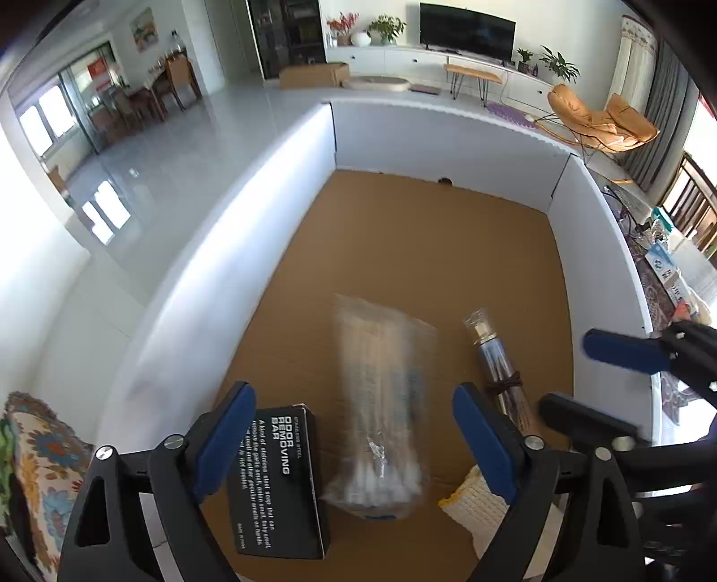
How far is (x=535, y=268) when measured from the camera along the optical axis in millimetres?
232

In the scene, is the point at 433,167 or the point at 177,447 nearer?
the point at 177,447

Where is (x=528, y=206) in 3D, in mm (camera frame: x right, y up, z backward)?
(218, 130, -272)

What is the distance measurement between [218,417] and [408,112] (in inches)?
11.95

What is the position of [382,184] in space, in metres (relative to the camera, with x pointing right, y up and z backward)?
(0.037, 0.148, -0.296)

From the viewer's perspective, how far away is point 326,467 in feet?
0.541

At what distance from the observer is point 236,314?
8.43 inches

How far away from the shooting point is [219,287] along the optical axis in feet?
0.611

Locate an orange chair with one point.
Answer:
(596,121)

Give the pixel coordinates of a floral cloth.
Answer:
(40, 470)

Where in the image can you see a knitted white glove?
(475, 501)

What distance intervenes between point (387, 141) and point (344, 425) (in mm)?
287

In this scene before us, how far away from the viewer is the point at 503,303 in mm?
216

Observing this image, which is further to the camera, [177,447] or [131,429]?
[131,429]

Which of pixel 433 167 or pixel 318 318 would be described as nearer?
pixel 318 318

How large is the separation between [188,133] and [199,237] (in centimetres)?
273.9

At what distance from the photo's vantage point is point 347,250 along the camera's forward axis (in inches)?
9.91

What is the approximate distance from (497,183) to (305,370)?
0.288 meters

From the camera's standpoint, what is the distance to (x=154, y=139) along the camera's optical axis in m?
2.020

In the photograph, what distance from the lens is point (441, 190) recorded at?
28.8cm

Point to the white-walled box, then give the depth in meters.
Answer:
[448,139], 0.241 meters
